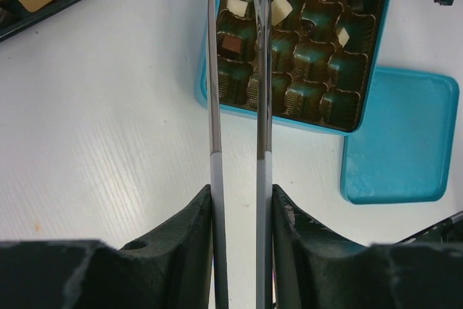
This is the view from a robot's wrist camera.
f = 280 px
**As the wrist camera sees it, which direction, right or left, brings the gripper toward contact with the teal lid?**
right

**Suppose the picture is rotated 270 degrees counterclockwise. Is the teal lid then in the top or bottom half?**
bottom

